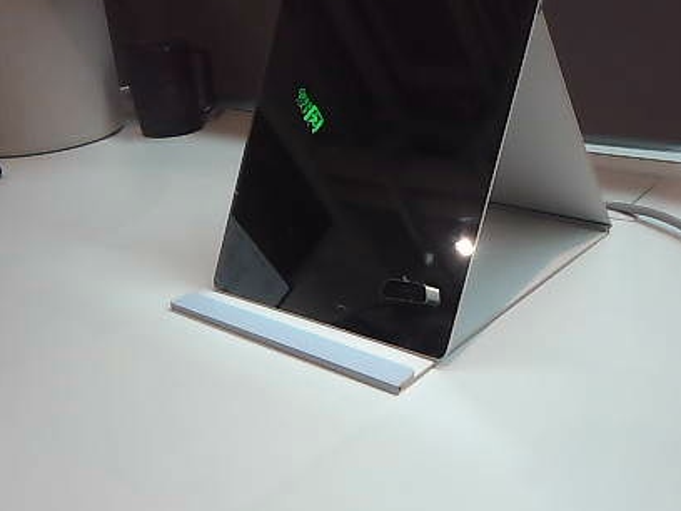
How far should the jaws open to grab the black cup located at (x=171, y=84)? I need it in centimeters. Return JSON.
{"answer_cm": 9}
Say the depth of the white ribbed container located at (x=4, y=25). I need it in centimeters. Return JSON.
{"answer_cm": 79}
